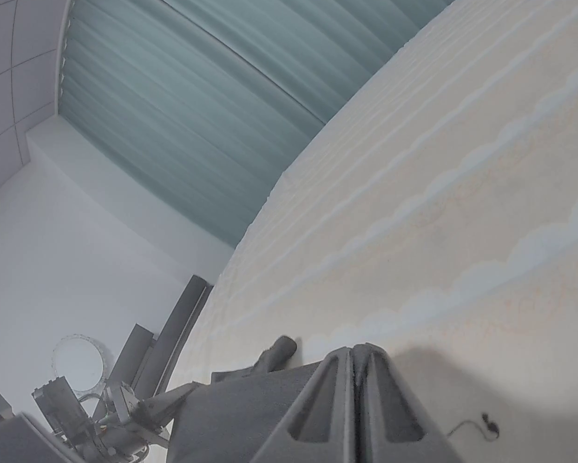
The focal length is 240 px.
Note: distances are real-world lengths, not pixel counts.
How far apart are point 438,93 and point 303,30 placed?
1278 mm

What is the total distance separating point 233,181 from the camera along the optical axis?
1.944m

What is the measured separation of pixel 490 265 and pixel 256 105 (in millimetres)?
1633

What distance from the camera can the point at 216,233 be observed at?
245.5cm

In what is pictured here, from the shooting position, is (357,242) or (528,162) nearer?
(528,162)

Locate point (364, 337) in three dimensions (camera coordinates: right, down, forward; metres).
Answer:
(0.037, 0.055, 0.116)

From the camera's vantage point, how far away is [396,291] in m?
0.113

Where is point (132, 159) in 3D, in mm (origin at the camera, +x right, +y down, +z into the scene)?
(-1509, -648, 2114)

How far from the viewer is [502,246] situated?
7.0 centimetres

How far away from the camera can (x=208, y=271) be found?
228.8 cm

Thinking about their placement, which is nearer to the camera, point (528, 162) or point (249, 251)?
point (528, 162)

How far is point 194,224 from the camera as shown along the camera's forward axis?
2409mm

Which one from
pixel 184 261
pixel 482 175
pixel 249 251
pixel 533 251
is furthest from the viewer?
pixel 184 261

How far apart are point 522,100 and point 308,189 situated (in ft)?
1.262

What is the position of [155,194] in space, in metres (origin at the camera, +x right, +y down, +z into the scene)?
(-1.334, -0.351, 2.323)

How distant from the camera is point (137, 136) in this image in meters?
1.912

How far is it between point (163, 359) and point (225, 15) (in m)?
2.422

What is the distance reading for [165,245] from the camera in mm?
2182

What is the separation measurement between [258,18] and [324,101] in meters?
0.615

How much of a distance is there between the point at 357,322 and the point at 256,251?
0.432 m

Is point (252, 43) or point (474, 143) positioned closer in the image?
point (474, 143)

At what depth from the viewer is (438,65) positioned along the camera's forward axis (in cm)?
25.4

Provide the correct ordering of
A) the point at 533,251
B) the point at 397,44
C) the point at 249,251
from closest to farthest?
the point at 533,251 < the point at 249,251 < the point at 397,44
